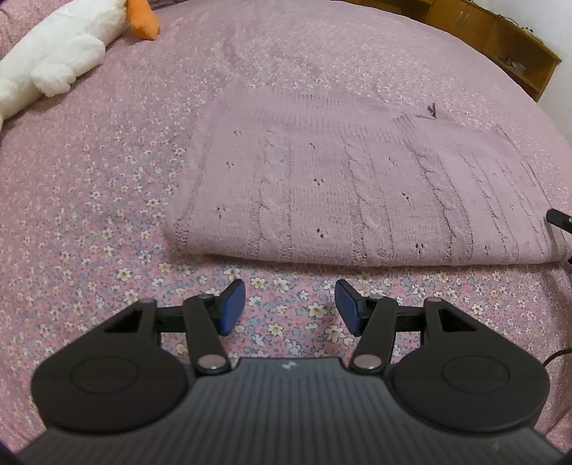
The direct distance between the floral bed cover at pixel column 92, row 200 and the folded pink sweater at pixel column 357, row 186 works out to 24.2 centimetres.
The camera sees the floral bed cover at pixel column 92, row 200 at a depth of 19.9 centimetres.
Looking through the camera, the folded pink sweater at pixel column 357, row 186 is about 22.5 centimetres away.
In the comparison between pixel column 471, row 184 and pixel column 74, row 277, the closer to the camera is pixel column 74, row 277.
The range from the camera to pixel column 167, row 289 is 16.4 centimetres.
